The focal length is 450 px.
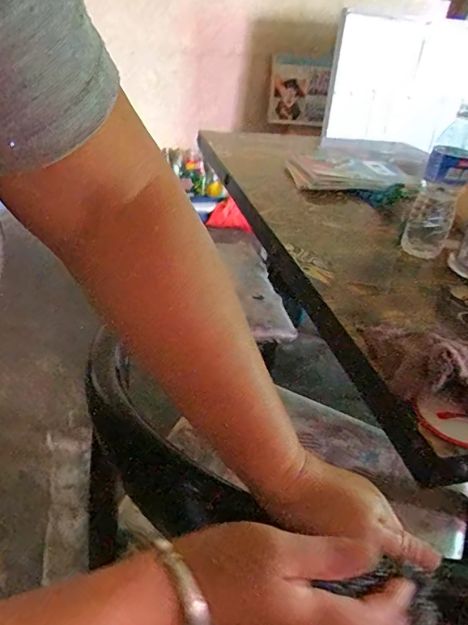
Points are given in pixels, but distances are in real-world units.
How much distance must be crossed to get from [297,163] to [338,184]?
136 millimetres

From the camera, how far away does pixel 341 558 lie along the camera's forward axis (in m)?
0.240

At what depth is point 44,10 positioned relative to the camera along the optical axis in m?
0.186

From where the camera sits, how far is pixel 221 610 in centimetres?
22.7

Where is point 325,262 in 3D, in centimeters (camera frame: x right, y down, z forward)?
(14.1, -7.6, 69.6)

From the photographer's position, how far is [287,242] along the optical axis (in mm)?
744

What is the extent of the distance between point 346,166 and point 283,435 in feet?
3.367

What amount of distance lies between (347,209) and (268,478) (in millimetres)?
772

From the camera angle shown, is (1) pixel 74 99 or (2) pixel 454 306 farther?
(2) pixel 454 306

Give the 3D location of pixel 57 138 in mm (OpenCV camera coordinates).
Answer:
(-80, -79, 209)

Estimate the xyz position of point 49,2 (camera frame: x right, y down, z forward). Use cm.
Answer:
(-7.4, -12.6, 18.7)

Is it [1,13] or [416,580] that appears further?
[416,580]

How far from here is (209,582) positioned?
0.764 feet

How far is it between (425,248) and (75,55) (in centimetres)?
68.3

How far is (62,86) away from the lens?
7.89 inches

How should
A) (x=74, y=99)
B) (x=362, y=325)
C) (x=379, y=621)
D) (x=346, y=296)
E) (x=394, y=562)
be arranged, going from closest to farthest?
(x=74, y=99)
(x=379, y=621)
(x=394, y=562)
(x=362, y=325)
(x=346, y=296)

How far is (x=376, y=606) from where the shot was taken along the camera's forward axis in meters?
0.237

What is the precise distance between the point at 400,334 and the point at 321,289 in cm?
14.7

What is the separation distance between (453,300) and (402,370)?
0.250 metres

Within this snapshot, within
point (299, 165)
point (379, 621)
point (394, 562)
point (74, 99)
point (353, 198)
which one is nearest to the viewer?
point (74, 99)

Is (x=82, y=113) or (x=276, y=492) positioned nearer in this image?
(x=82, y=113)

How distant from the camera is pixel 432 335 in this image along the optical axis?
1.700ft

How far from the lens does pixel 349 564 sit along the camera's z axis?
23.8 centimetres
